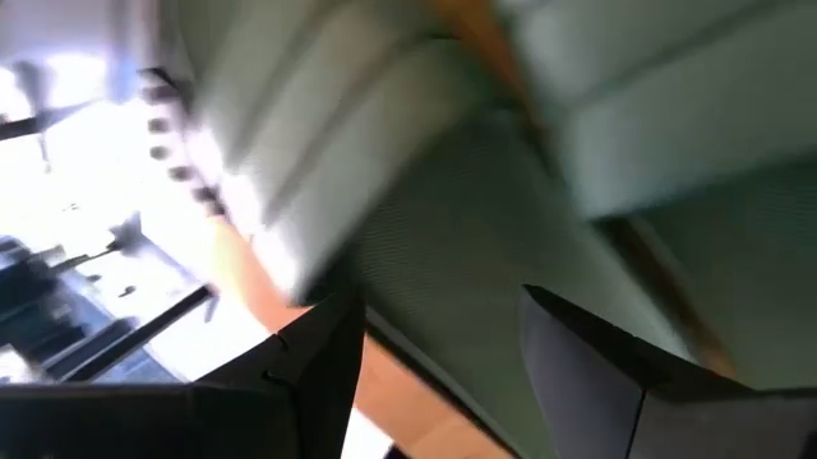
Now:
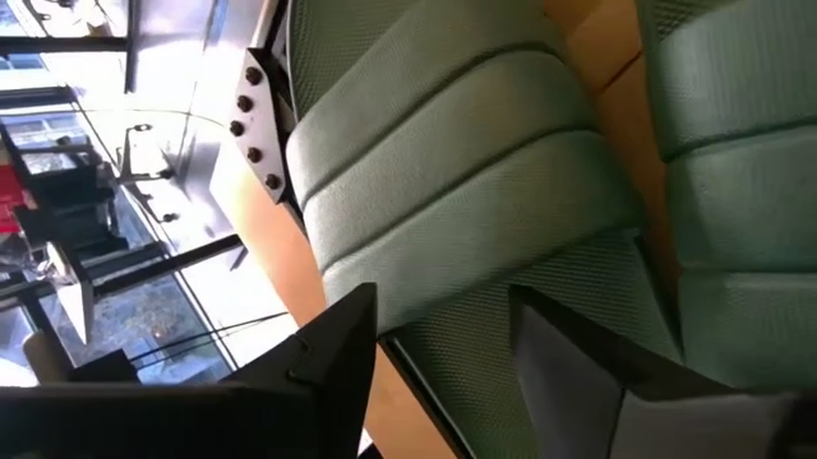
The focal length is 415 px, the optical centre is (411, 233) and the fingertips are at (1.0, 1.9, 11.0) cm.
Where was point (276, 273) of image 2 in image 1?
[250, 296]
